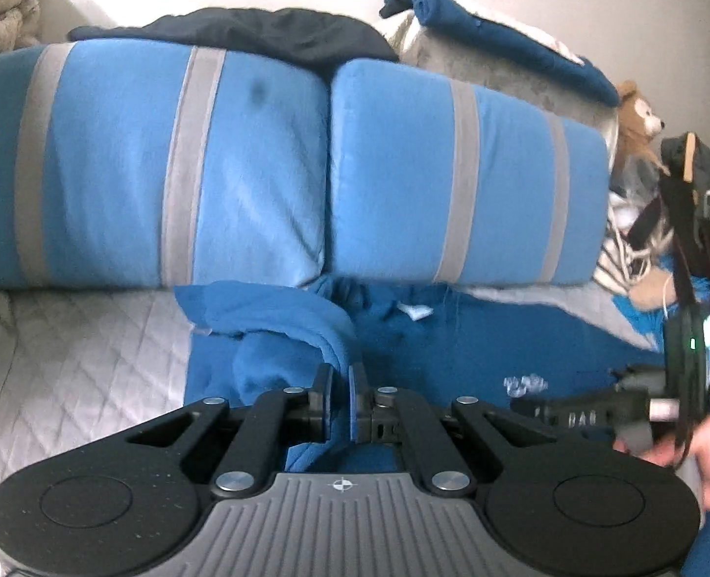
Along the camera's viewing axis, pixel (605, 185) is 58.1 centimeters out.
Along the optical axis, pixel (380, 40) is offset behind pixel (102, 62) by 16.4 centimeters.
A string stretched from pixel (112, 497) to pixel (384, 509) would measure 4.9 centimeters.
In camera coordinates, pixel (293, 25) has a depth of 43.8 centimeters.
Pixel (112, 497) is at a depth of 4.6 centimeters.
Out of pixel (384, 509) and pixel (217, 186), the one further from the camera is pixel (217, 186).
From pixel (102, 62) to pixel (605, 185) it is 85.6 centimeters.
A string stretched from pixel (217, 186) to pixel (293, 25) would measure 29.9 centimeters.
